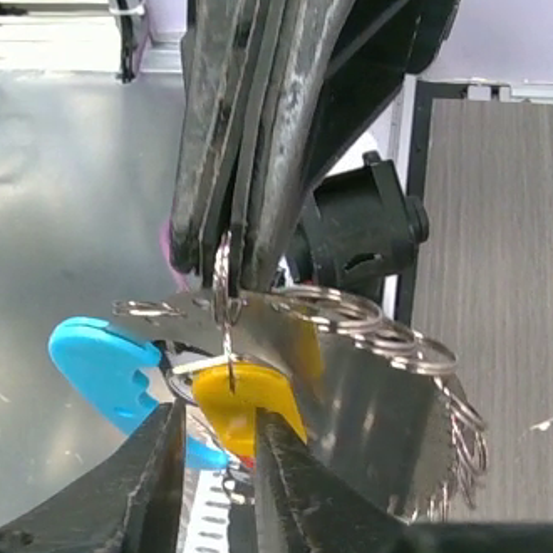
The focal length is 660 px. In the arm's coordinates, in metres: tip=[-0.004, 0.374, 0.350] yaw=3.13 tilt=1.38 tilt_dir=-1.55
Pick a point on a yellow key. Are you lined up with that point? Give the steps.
Yellow key: pixel (262, 387)
Where the gripper would land if lowered straight down: (216, 425)
Gap right in the picture: about 0.012 m
Gap up in the picture: about -0.001 m
Picture right, in the arm's axes = (cos(yaw), sin(yaw)) = (cos(3.13), sin(3.13)) = (-1.000, 0.012)
Picture up, in the arm's axes = (-sin(yaw), cos(yaw)) = (-0.012, -1.000)
Move = gap right * picture right + gap up * picture up = 0.012 * (-1.000, 0.012) + (-0.001) * (-0.012, -1.000) = (-0.012, 0.001) m
Target = tip + move = (-0.004, 0.374) + (-0.012, 0.001) = (-0.016, 0.375) m
Distance to move = sqrt((-0.012)^2 + 0.001^2) = 0.012 m
Lined up (within 0.02 m)? 0.012 < 0.02, so yes
